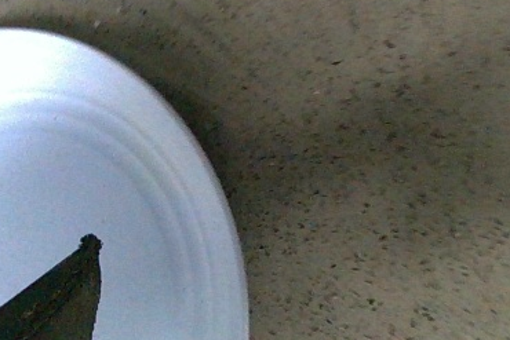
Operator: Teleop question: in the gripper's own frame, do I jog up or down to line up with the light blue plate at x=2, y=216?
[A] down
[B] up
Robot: A
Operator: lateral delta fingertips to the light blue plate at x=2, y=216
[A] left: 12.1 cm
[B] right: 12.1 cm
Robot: A
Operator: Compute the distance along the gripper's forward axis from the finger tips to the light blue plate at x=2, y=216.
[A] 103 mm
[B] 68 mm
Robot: A
